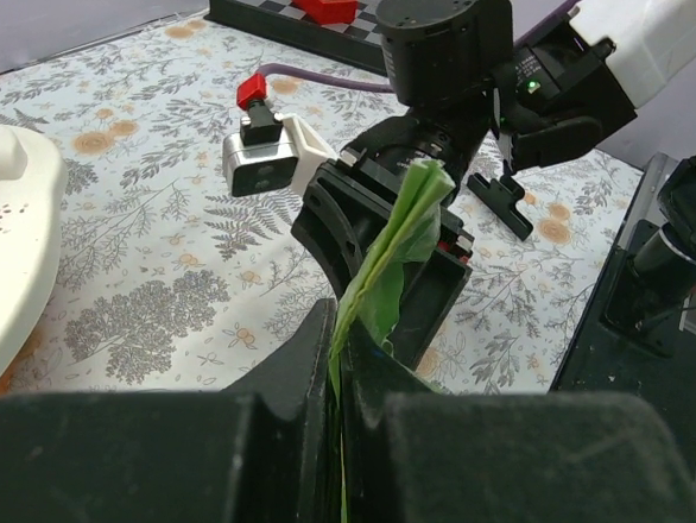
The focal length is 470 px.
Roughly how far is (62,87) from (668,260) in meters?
0.712

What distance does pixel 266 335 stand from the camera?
0.389 m

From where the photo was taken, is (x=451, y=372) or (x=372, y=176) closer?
(x=372, y=176)

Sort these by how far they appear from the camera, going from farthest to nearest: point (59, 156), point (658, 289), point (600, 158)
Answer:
point (600, 158) > point (658, 289) > point (59, 156)

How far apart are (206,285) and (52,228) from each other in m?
0.143

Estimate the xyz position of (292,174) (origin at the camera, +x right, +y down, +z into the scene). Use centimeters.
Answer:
(-3.5, -5.5, 29.2)

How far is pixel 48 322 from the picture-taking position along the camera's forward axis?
1.184 ft

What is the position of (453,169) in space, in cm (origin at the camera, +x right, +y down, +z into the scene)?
(6.4, -5.6, 28.4)

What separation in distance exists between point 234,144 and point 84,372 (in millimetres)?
211

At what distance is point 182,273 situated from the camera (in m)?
0.414

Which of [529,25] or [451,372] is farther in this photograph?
[529,25]

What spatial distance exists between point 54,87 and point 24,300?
43.0cm

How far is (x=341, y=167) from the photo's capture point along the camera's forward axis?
0.820ft

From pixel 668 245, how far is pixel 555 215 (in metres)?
0.129

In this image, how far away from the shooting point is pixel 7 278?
0.827 feet

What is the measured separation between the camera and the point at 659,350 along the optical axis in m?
0.449

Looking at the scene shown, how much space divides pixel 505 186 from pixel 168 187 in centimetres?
36.7

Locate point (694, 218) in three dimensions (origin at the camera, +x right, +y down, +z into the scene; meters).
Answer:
(0.311, -0.039, 0.418)

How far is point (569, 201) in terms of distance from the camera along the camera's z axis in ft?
1.936

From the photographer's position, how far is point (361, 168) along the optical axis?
253mm

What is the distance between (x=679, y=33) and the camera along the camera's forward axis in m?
0.264

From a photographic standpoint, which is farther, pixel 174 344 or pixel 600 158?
pixel 600 158

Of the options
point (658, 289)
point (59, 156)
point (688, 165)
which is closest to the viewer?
point (59, 156)
